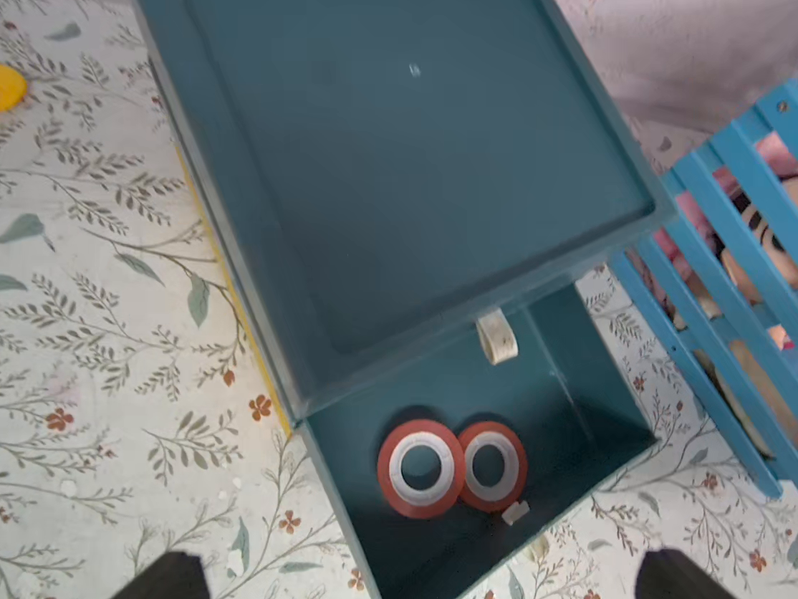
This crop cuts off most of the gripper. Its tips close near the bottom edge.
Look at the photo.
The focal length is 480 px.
Q1. What side-to-side motion aligns the claw with the red tape roll at [417, 434]? Tell me briefly.
A1. Approximately 0.012 m left.

Q2. If we only count the gripper's forward direction, how far is the red tape roll at [417, 434] from the fingertips? Tell me briefly.
A2. Approx. 0.200 m.

